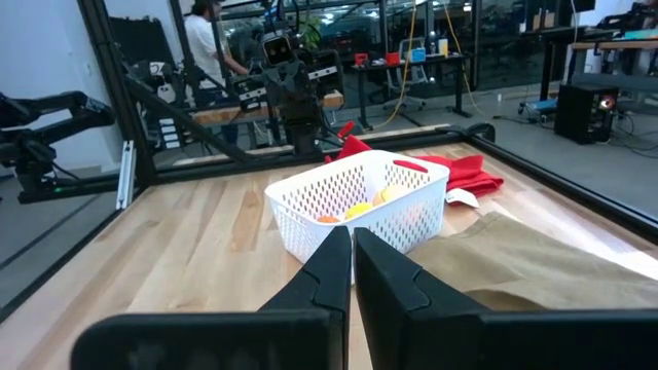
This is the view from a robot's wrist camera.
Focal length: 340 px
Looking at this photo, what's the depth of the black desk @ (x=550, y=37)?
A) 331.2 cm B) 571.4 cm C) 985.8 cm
A

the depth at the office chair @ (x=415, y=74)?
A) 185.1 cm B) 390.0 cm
B

